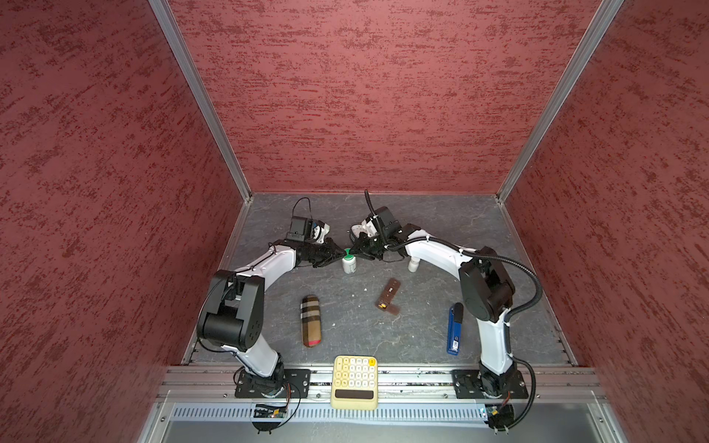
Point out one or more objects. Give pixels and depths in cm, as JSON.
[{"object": "aluminium front rail", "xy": [180, 384], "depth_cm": 77.7}, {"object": "yellow calculator", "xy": [355, 383], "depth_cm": 74.0}, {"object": "plaid glasses case", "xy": [311, 304], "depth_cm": 87.4}, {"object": "white slotted cable duct", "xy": [180, 412], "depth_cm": 72.3}]
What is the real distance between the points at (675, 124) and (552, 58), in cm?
39.1
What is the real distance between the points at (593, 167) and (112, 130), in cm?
124.9
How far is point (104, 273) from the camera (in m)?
0.587
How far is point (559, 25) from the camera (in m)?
0.753
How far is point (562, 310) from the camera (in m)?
0.908
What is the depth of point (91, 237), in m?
0.557
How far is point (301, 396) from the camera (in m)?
0.735
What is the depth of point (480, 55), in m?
0.810
